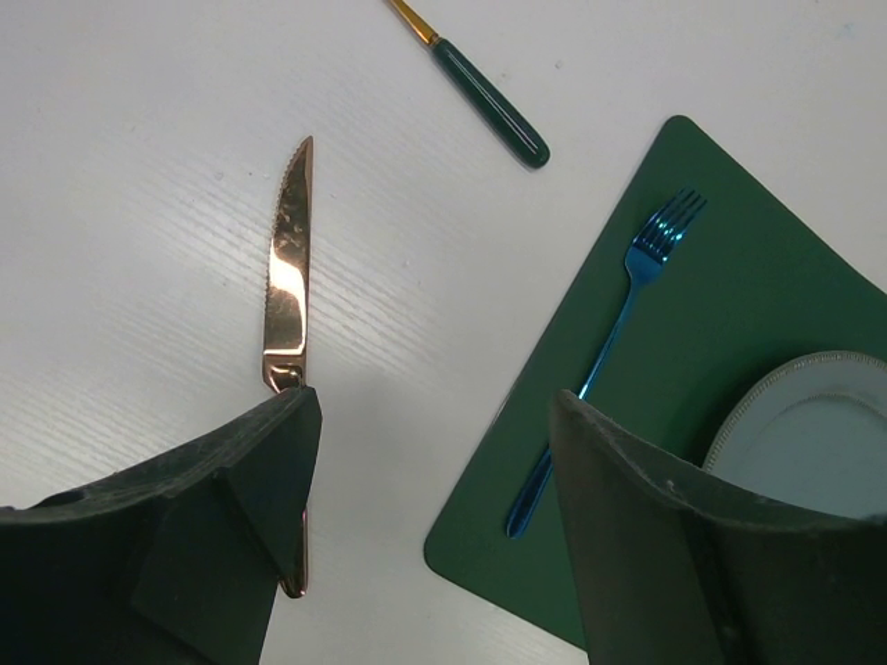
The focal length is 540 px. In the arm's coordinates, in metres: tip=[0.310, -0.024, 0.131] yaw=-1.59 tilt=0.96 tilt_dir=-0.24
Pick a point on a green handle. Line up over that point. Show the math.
Green handle: at (488, 100)
Where the gripper would land: (368, 378)
Offset right in the picture ≈ 0.059 m
Offset up in the picture ≈ 0.142 m
Picture right, in the arm's axes = (cos(yaw), sin(yaw)) = (cos(-1.59), sin(-1.59)) = (-0.019, -1.000)
Picture up, in the arm's axes = (-sin(yaw), cos(yaw)) = (1.000, -0.019)
Move = offset right × picture right + offset up × picture up = 0.059 × (-0.019, -1.000) + 0.142 × (1.000, -0.019) = (0.141, -0.062) m
Goal = tip + move = (0.310, -0.024) + (0.141, -0.062) = (0.451, -0.086) m
Distance to move = √(0.141² + (-0.062)²) = 0.154 m
Lined up to begin with (within 0.02 m)? 0.154 ≥ 0.02, so no
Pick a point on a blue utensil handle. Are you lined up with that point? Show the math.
Blue utensil handle: at (528, 499)
Where the gripper would land: (368, 378)
Offset right in the picture ≈ 0.086 m
Offset up in the picture ≈ -0.065 m
Picture right, in the arm's axes = (cos(yaw), sin(yaw)) = (cos(-1.59), sin(-1.59)) = (-0.019, -1.000)
Picture up, in the arm's axes = (-sin(yaw), cos(yaw)) = (1.000, -0.019)
Move = offset right × picture right + offset up × picture up = 0.086 × (-0.019, -1.000) + (-0.065) × (1.000, -0.019) = (-0.067, -0.085) m
Goal = tip + move = (0.310, -0.024) + (-0.067, -0.085) = (0.243, -0.109) m
Distance to move = √((-0.067)² + (-0.085)²) = 0.108 m
Lined up (within 0.02 m)? 0.108 ≥ 0.02, so no
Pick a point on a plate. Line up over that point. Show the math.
Plate: at (801, 442)
Where the gripper would land: (368, 378)
Offset right in the picture ≈ 0.269 m
Offset up in the picture ≈ -0.043 m
Picture right, in the arm's axes = (cos(yaw), sin(yaw)) = (cos(-1.59), sin(-1.59)) = (-0.019, -1.000)
Picture up, in the arm's axes = (-sin(yaw), cos(yaw)) = (1.000, -0.019)
Move = offset right × picture right + offset up × picture up = 0.269 × (-0.019, -1.000) + (-0.043) × (1.000, -0.019) = (-0.048, -0.268) m
Goal = tip + move = (0.310, -0.024) + (-0.048, -0.268) = (0.262, -0.292) m
Distance to move = √((-0.048)² + (-0.268)²) = 0.272 m
Lined up to begin with (within 0.02 m)? 0.272 ≥ 0.02, so no
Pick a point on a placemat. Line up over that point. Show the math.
Placemat: at (753, 294)
Where the gripper would land: (368, 378)
Offset right in the picture ≈ 0.239 m
Offset up in the picture ≈ 0.050 m
Picture right, in the arm's axes = (cos(yaw), sin(yaw)) = (cos(-1.59), sin(-1.59)) = (-0.019, -1.000)
Picture up, in the arm's axes = (-sin(yaw), cos(yaw)) = (1.000, -0.019)
Move = offset right × picture right + offset up × picture up = 0.239 × (-0.019, -1.000) + 0.050 × (1.000, -0.019) = (0.045, -0.240) m
Goal = tip + move = (0.310, -0.024) + (0.045, -0.240) = (0.355, -0.264) m
Distance to move = √(0.045² + (-0.240)²) = 0.244 m
Lined up to begin with (within 0.02 m)? 0.244 ≥ 0.02, so no
